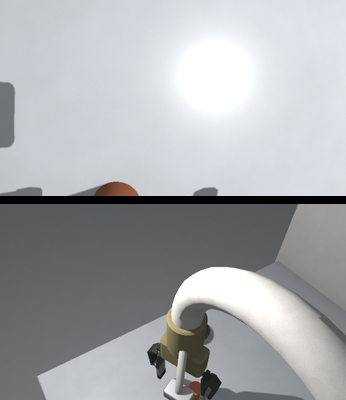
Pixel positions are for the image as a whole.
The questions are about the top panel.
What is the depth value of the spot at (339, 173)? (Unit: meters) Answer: 0.20 meters
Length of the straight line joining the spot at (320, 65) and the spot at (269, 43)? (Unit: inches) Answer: 2 inches
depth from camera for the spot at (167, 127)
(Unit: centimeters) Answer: 17 centimeters
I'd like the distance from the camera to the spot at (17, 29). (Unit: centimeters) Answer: 15 centimeters
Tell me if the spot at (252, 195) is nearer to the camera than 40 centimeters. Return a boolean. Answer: true
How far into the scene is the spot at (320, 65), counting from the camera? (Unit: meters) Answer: 0.19 meters
